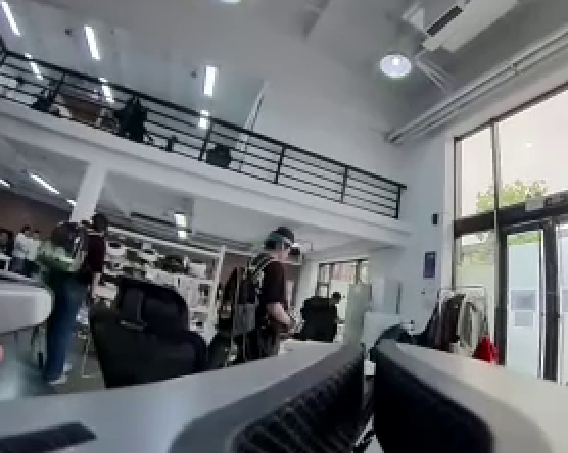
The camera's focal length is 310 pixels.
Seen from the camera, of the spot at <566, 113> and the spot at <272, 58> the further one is the spot at <272, 58>.
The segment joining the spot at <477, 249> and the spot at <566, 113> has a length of 2.64 m.
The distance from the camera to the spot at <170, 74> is 6.97 m.
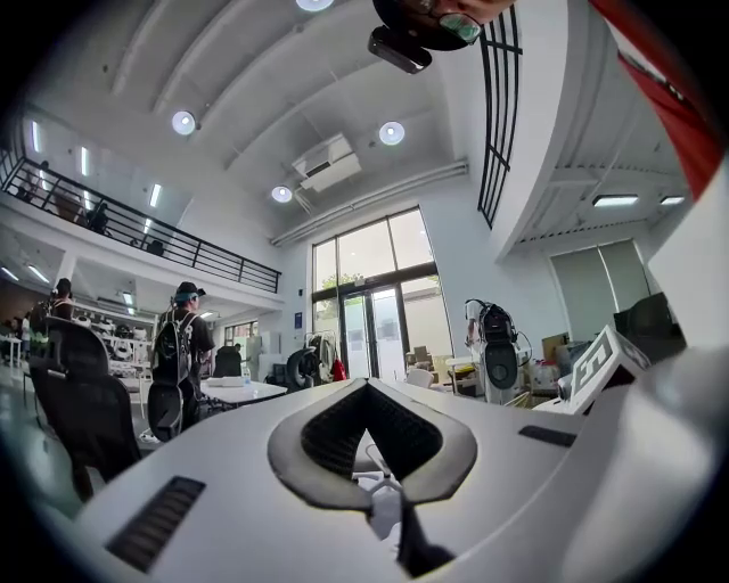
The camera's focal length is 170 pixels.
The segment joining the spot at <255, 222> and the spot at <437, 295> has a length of 5.95 m.
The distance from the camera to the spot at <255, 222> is 4.94 m.
